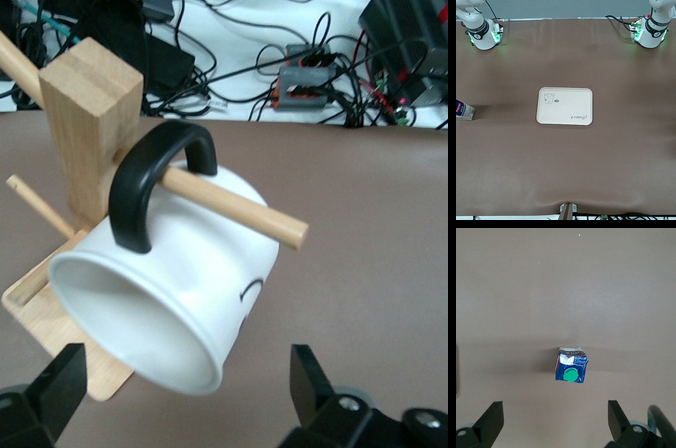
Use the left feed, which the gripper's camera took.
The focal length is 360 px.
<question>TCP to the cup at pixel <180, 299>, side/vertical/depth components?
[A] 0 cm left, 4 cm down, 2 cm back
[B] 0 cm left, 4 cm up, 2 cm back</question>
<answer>B</answer>
